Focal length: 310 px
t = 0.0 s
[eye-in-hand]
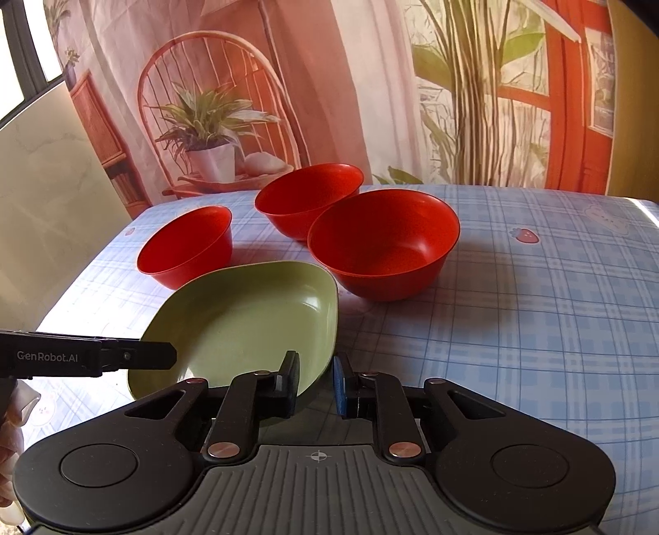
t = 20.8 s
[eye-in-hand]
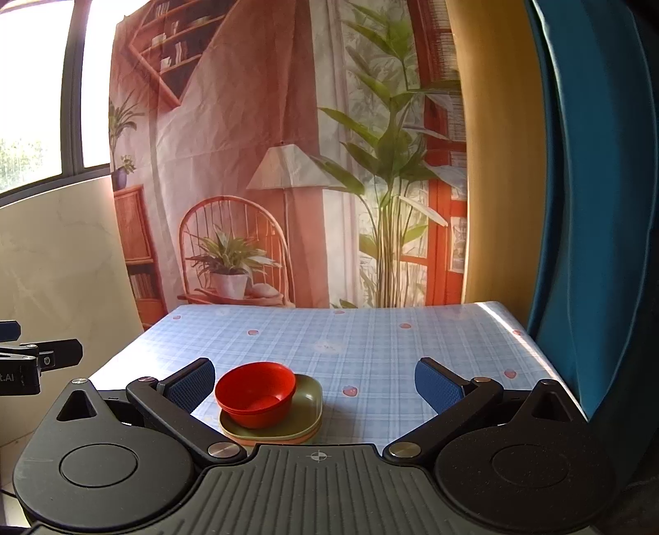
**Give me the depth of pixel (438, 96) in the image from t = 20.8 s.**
64.4 cm

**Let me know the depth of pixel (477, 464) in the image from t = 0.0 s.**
4.7 cm

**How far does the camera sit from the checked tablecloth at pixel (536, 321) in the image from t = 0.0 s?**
17.8 cm

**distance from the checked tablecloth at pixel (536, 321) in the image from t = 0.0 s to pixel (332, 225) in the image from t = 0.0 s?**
18.8 cm

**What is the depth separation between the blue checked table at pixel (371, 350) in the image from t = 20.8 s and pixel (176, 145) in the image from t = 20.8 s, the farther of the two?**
26.9 cm

